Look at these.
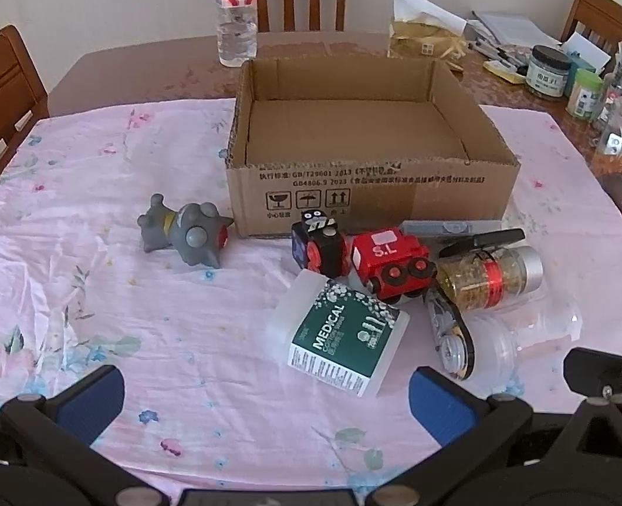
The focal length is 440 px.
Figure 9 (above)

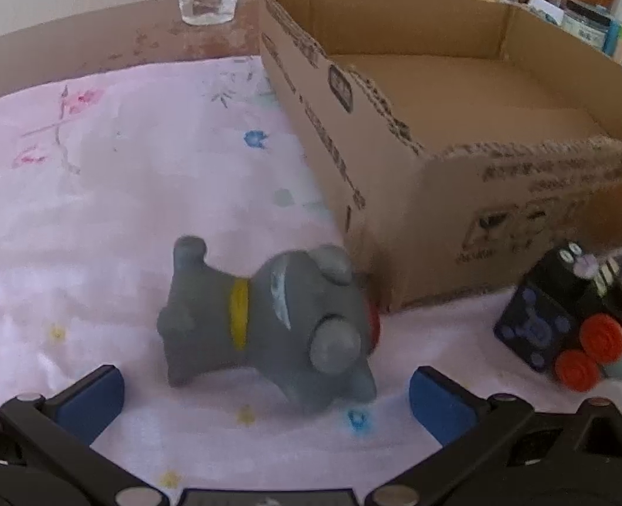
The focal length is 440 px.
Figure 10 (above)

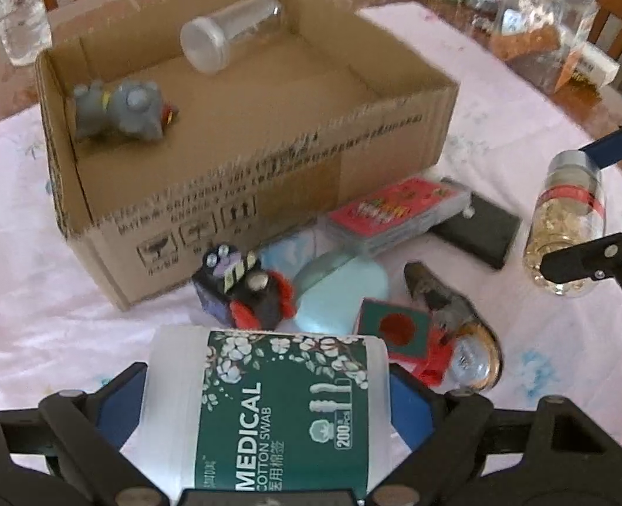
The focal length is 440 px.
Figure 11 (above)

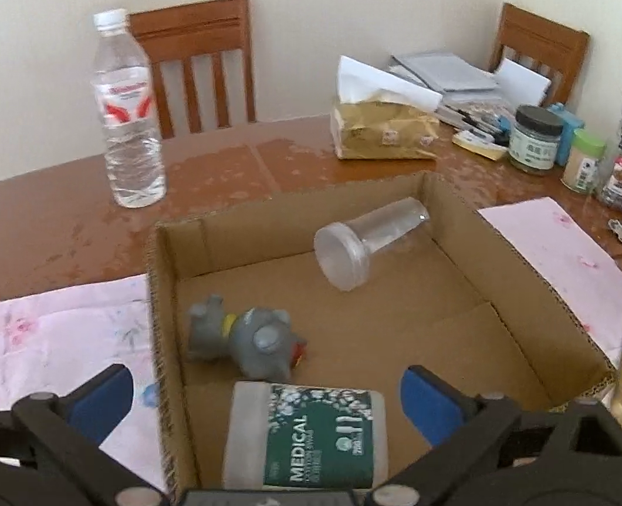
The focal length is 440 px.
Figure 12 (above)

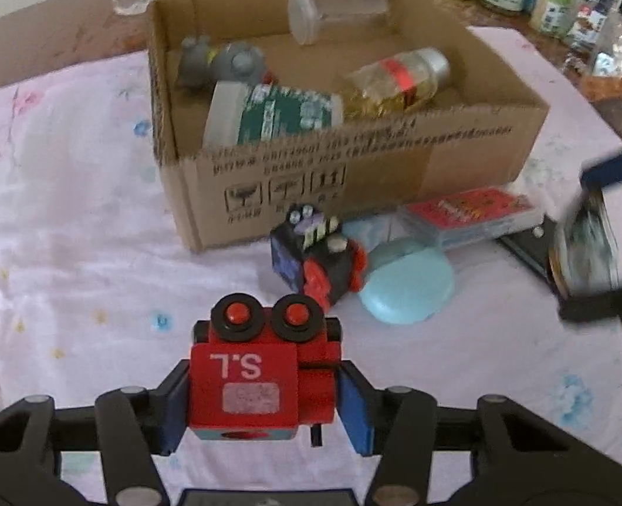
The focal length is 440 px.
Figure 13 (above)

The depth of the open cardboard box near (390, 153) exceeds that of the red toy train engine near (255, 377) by 10.9 centimetres.
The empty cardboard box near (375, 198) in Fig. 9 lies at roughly 35.5 centimetres from the camera.
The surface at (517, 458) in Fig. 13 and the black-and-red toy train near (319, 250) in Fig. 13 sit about 15.0 centimetres from each other.
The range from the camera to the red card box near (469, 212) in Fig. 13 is 25.9 centimetres.
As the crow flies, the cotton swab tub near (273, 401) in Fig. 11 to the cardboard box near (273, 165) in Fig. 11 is 12.9 centimetres.
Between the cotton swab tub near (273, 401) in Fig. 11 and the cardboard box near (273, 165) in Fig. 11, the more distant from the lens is the cardboard box.
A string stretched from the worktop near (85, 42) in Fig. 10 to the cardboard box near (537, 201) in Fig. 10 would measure 45.3 centimetres.
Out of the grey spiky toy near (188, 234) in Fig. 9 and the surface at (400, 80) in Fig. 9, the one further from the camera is the surface at (400, 80) in Fig. 9.
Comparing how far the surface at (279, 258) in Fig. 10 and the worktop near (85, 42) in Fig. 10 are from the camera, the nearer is the surface at (279, 258) in Fig. 10.
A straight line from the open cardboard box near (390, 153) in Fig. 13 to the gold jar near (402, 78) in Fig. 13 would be 8.1 centimetres long.
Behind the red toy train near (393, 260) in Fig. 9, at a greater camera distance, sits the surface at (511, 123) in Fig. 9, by 24.4 centimetres.
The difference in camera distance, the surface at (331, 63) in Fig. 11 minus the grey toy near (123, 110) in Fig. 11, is 10.2 centimetres.
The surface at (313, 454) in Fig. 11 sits 11.8 centimetres from the camera.
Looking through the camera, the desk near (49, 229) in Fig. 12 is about 43.3 centimetres away.
